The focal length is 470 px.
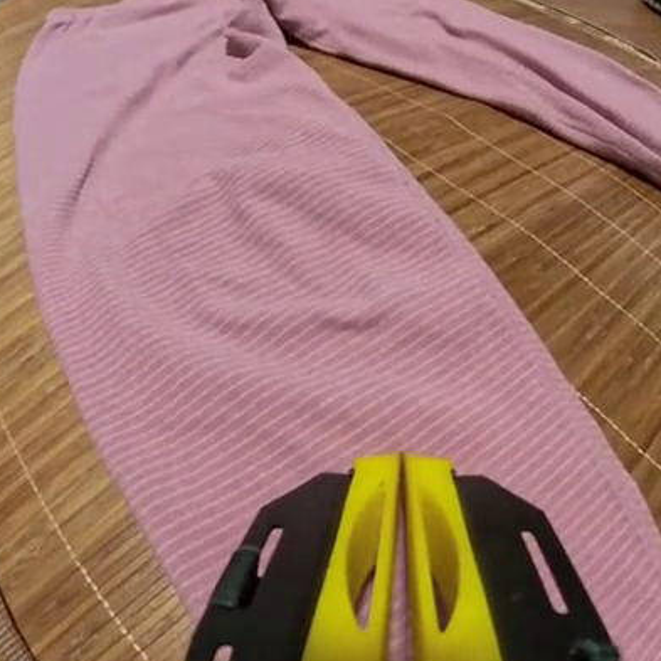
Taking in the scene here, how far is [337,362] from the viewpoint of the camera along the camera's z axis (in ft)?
0.70

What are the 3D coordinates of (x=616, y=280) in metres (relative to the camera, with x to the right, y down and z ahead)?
(0.165, -0.039, 0.252)

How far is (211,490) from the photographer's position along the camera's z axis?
17.7cm

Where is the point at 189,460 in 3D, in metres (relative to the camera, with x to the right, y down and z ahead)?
(-0.058, 0.050, 0.185)

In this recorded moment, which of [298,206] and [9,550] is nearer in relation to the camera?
[9,550]

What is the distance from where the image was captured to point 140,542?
0.536 feet

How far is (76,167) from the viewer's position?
1.046ft

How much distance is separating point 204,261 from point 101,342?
0.07m

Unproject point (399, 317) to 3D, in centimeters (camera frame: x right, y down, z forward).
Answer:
(3.2, -0.7, 22.8)

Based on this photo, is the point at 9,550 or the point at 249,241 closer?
the point at 9,550

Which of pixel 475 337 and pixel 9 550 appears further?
pixel 475 337

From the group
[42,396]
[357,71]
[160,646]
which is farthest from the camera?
[357,71]

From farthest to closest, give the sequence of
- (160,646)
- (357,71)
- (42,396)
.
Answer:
(357,71) → (42,396) → (160,646)

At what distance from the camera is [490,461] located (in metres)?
0.18

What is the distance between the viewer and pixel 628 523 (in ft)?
0.53

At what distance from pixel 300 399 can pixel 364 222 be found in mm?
115

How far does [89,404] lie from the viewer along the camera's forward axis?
0.20m

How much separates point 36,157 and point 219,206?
7.56 inches

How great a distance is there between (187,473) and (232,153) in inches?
8.52

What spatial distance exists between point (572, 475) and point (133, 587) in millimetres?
185

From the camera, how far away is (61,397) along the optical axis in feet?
0.67

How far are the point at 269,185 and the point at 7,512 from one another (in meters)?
0.22

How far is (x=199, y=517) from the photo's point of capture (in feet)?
0.56
